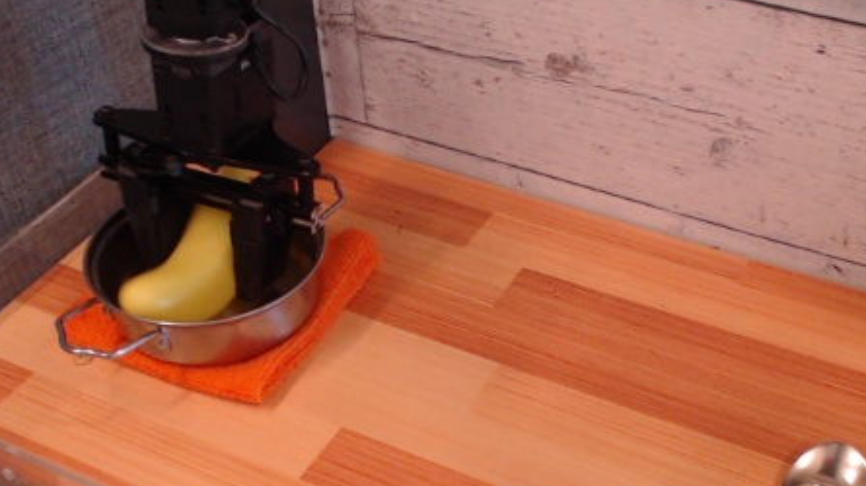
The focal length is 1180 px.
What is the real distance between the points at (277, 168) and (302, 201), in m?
0.018
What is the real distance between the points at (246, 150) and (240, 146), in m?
0.004
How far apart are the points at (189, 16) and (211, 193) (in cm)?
7.6
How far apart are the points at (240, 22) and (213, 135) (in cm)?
4.6
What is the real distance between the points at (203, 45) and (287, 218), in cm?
7.5
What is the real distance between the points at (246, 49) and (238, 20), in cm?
1.1
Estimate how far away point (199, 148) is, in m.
0.471
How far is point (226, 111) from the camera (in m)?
0.467
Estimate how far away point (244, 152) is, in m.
0.475
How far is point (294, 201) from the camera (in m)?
0.479
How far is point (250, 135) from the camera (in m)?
0.488
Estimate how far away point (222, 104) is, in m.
0.463
